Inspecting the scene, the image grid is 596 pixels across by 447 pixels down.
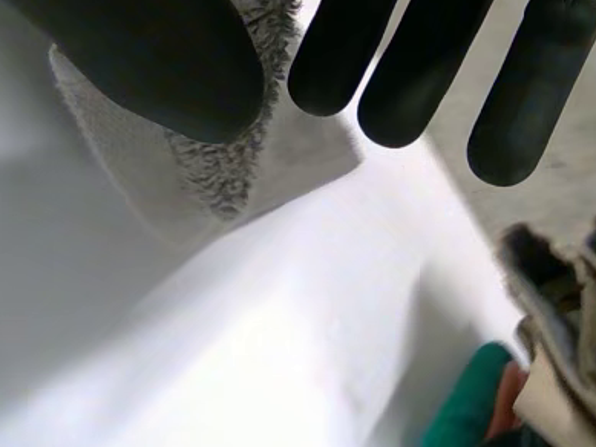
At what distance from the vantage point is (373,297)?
0.397m

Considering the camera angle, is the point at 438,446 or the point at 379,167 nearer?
the point at 438,446

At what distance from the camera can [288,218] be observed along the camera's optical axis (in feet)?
1.196

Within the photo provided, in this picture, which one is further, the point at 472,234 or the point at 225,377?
the point at 472,234

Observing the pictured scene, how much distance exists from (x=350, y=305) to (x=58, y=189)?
7.48 inches

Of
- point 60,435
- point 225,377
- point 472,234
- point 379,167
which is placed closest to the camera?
point 60,435

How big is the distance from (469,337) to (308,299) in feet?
0.674

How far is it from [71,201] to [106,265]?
0.030 meters

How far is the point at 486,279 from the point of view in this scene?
600 millimetres

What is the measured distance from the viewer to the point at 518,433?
29.3cm

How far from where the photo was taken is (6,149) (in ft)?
0.768

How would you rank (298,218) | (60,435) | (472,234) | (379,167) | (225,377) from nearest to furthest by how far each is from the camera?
(60,435) → (225,377) → (298,218) → (379,167) → (472,234)

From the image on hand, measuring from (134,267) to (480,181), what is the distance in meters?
0.490

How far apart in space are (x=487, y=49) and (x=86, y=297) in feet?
1.690

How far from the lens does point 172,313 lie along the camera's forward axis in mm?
263

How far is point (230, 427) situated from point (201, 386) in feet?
0.069

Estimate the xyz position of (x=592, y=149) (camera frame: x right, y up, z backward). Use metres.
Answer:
(0.301, 0.076, -0.602)

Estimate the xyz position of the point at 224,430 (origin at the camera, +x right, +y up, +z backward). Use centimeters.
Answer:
(-3.0, -8.4, -25.7)

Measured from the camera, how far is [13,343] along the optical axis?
0.207 metres

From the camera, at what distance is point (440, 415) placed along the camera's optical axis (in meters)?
0.362

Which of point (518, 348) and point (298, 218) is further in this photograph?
point (518, 348)

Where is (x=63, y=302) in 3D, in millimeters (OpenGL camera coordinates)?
(-86, -28, -227)

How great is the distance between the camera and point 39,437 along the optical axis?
20.2cm
